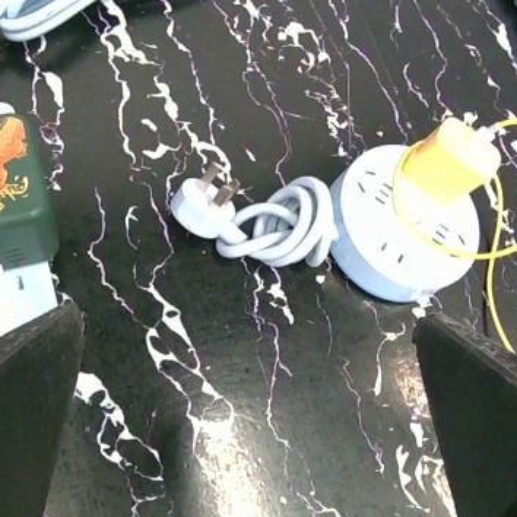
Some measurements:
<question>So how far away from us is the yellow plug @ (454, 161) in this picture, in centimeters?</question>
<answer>About 33.7 centimeters.</answer>
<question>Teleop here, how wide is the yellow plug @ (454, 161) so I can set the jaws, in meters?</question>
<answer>The yellow plug @ (454, 161): about 0.050 meters.</answer>
